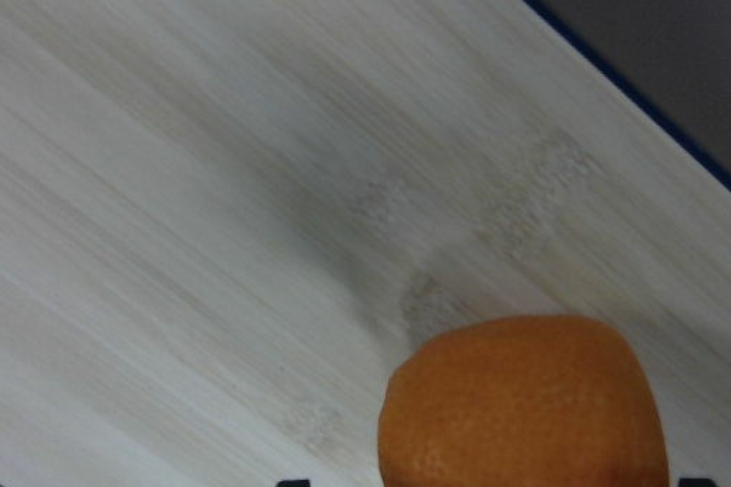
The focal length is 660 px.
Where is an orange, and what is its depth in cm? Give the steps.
Position in the image: (522, 450)
Edges: (379, 459), (666, 459)
Size in pixels = 666 - 379 = 287 px
Real size ≈ 6.6 cm
Depth = focal length * real size / size in pixels = 660 * 6.6 / 287 = 15.2 cm
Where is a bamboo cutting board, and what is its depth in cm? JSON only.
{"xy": [287, 148], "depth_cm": 17.8}
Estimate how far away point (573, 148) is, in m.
0.173
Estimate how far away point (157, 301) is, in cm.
19.9
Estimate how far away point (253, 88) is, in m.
0.173
